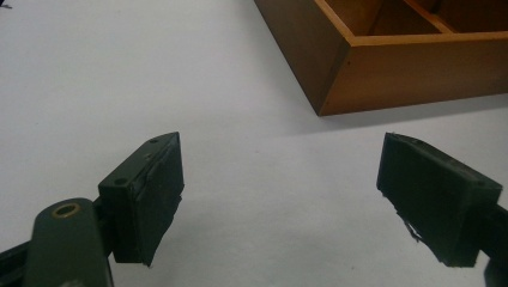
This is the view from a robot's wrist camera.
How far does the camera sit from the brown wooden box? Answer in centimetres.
12.8 cm
